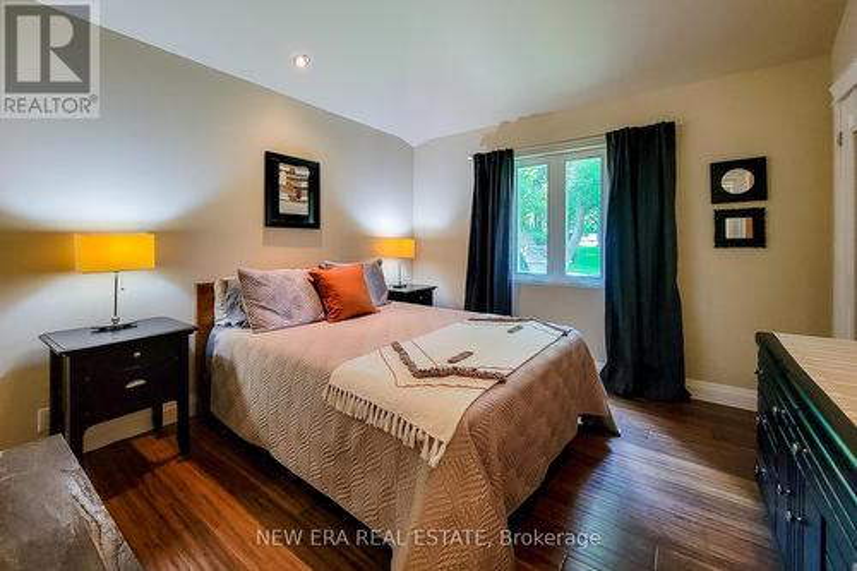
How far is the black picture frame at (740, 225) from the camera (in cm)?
276.8
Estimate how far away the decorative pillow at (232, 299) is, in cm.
255.5
